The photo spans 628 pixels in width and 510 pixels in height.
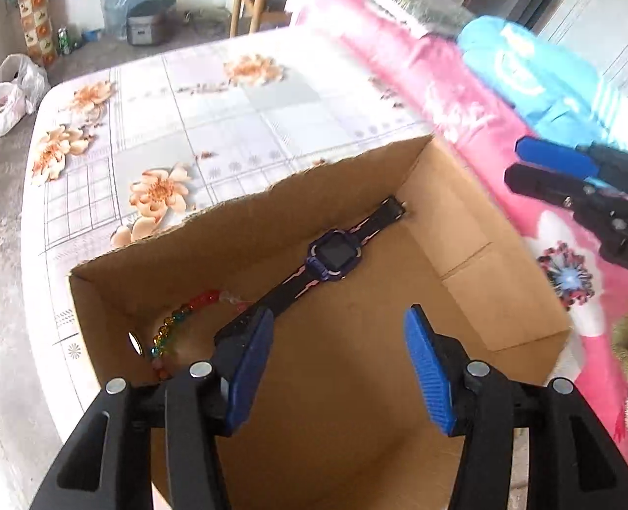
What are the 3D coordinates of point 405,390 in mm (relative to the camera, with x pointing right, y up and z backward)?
(82, -127, -250)

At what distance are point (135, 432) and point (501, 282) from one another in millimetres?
284

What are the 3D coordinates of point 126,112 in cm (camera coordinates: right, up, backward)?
(-26.6, 19.0, -32.3)

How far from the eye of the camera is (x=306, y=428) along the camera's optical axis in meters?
0.220

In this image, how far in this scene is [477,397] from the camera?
0.063 metres

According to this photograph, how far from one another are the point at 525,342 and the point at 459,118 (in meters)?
0.368

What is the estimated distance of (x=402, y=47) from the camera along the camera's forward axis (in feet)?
1.543

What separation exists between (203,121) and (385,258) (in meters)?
0.281

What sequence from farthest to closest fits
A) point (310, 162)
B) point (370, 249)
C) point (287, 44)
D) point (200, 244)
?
point (287, 44)
point (310, 162)
point (370, 249)
point (200, 244)

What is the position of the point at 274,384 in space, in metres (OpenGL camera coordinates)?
(-0.034, -0.107, -0.232)

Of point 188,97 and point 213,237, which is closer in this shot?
point 213,237

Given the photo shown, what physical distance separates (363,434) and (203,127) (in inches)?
14.95

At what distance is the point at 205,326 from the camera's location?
23.9 centimetres

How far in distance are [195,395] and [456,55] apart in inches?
32.43

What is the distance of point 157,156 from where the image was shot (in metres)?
0.304

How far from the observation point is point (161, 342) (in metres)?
0.221

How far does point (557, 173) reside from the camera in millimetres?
115

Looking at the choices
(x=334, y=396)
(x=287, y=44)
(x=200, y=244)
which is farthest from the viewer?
(x=287, y=44)

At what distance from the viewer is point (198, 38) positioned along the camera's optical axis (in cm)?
116.5

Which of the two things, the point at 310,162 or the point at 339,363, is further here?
the point at 310,162

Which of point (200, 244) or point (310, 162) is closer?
point (200, 244)

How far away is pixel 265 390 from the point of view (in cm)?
22.8

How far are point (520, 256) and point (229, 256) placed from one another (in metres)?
0.239
